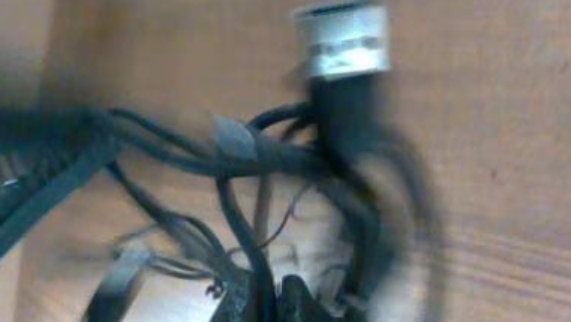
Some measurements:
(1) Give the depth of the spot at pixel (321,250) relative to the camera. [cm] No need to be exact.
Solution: Approximately 47 cm.
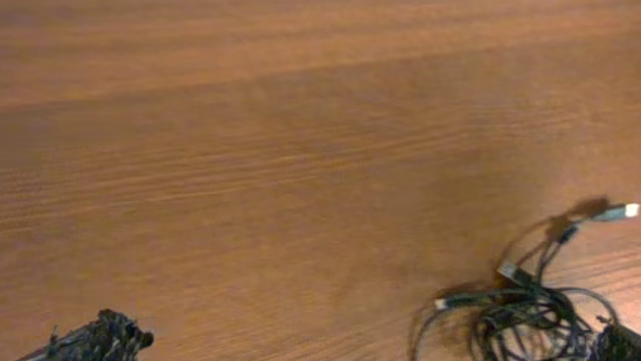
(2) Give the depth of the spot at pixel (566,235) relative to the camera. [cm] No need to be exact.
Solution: Approximately 44 cm.
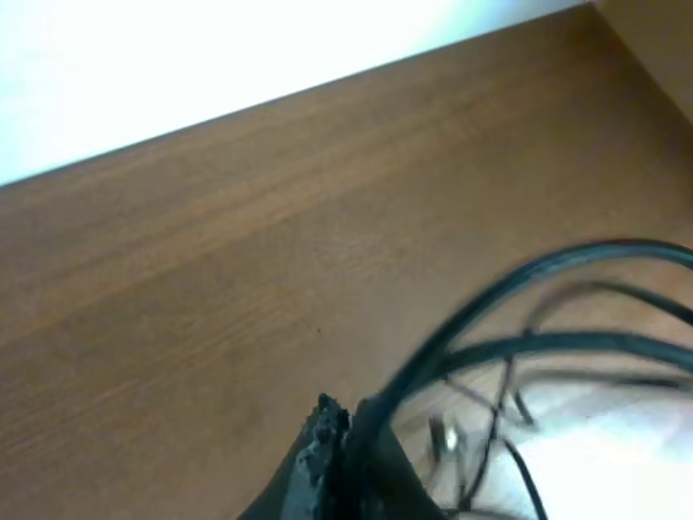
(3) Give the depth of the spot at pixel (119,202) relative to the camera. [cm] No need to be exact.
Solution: Approximately 49 cm.
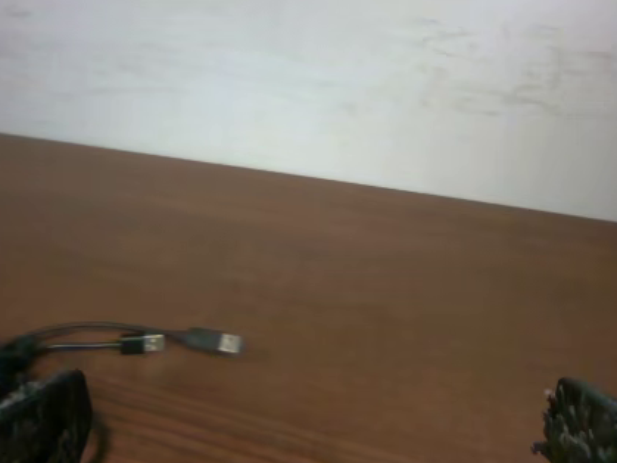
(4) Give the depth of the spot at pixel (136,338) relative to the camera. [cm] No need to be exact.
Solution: Approximately 35 cm.
